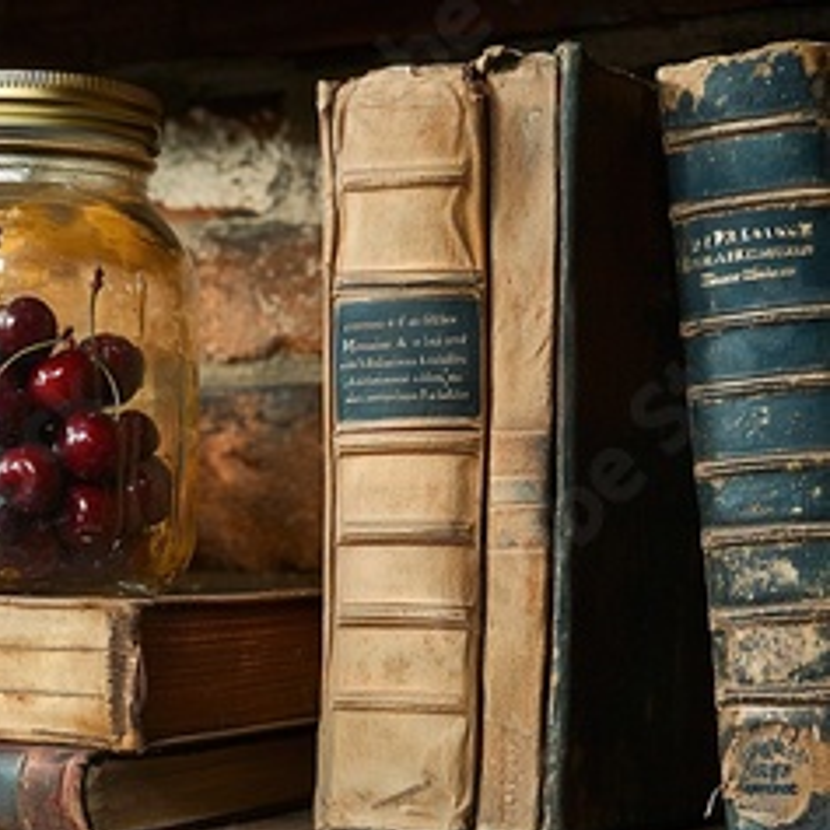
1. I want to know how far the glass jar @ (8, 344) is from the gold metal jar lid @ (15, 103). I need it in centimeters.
7.2 centimeters
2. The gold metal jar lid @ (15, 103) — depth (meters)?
1.002 meters
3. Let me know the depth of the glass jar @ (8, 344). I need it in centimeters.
98.3 centimeters
